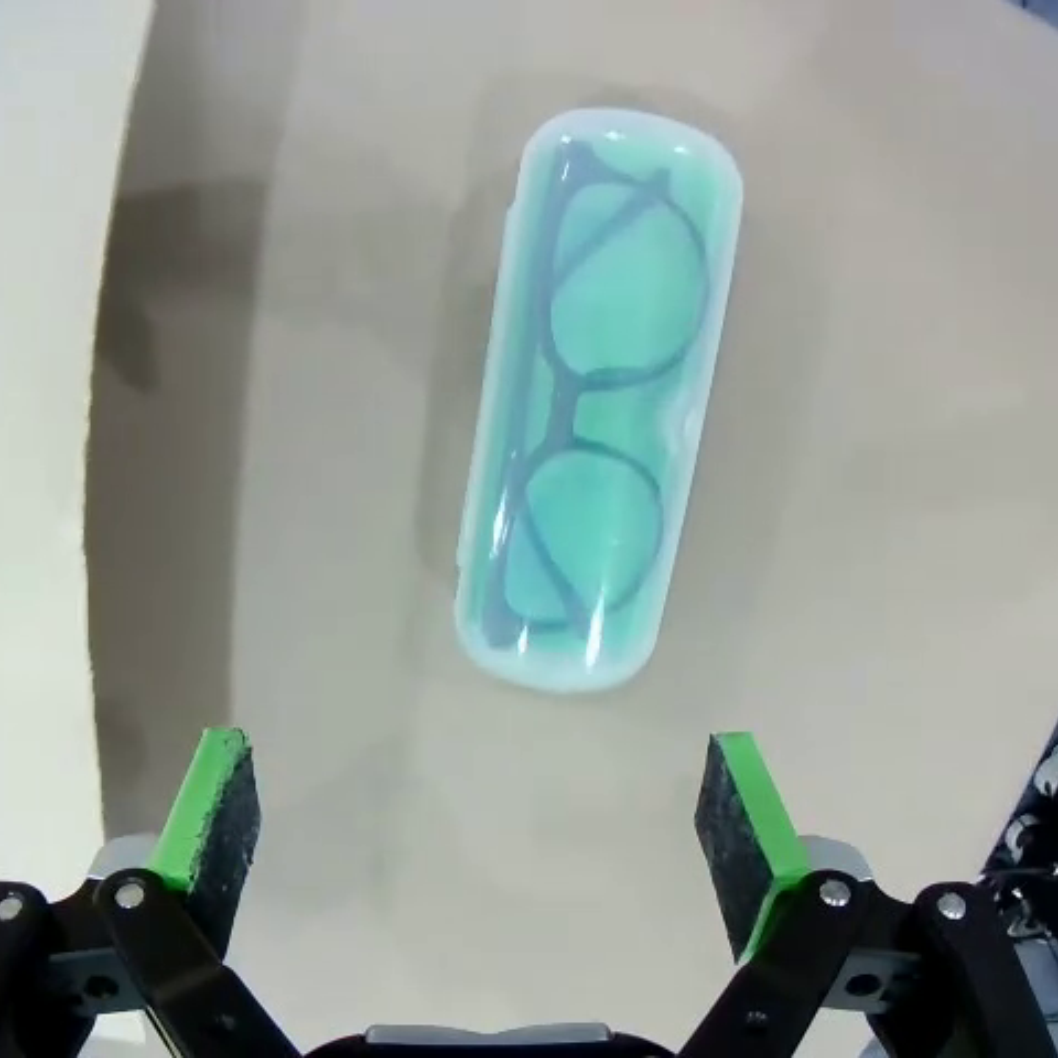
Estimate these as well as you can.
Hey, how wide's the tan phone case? can't see any tan phone case
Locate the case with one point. (598,395)
